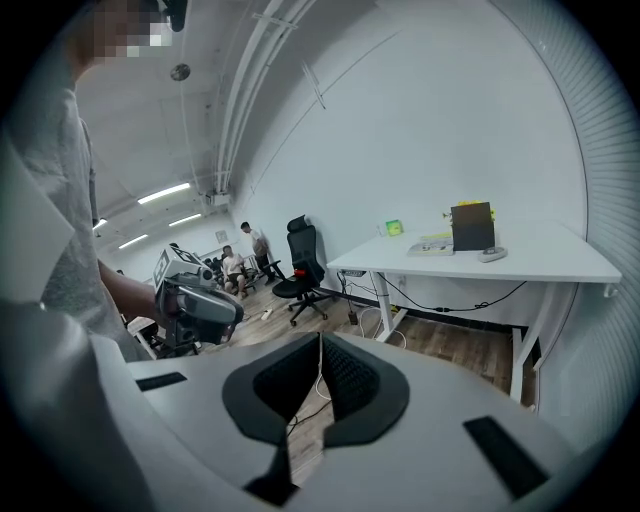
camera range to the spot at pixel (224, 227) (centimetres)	470
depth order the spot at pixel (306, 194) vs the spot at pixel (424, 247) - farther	spot at pixel (306, 194)
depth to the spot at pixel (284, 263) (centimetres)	294
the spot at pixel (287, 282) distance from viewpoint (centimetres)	182
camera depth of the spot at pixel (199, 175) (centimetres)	295
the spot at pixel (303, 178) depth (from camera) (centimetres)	161
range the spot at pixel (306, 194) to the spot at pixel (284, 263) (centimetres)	161
